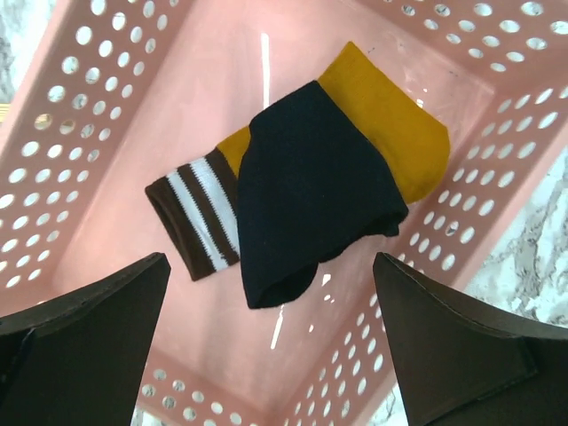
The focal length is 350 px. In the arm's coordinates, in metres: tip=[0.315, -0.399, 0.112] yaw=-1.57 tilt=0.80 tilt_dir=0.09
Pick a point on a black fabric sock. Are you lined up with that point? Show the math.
Black fabric sock: pixel (316, 186)
Spot straight below the gripper: (278, 250)
Error right in the picture ≈ 0.019 m
Error up in the picture ≈ 0.032 m
Picture right, in the arm's axes = (cos(yaw), sin(yaw)) = (cos(-1.57), sin(-1.57)) = (0.001, -1.000)
Picture up, in the arm's axes = (-sin(yaw), cos(yaw)) = (1.000, 0.001)
Move = error right * picture right + error up * picture up = 0.019 * (0.001, -1.000) + 0.032 * (1.000, 0.001) = (0.032, -0.019) m
Goal = tip + move = (0.315, -0.399) + (0.032, -0.019) = (0.347, -0.418) m
Distance to move = sqrt(0.032^2 + (-0.019)^2) = 0.037 m
Lined up (within 0.02 m)? 0.037 >= 0.02, so no
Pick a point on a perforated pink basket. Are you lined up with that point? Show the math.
Perforated pink basket: pixel (135, 86)
Spot straight below the gripper: (278, 250)
Error right in the picture ≈ -0.091 m
Error up in the picture ≈ 0.093 m
Picture right, in the arm's axes = (cos(yaw), sin(yaw)) = (cos(-1.57), sin(-1.57)) = (0.001, -1.000)
Picture up, in the arm's axes = (-sin(yaw), cos(yaw)) = (1.000, 0.001)
Move = error right * picture right + error up * picture up = -0.091 * (0.001, -1.000) + 0.093 * (1.000, 0.001) = (0.093, 0.091) m
Goal = tip + move = (0.315, -0.399) + (0.093, 0.091) = (0.408, -0.308) m
Distance to move = sqrt(0.093^2 + 0.091^2) = 0.130 m
Lined up (within 0.02 m)? 0.130 >= 0.02, so no
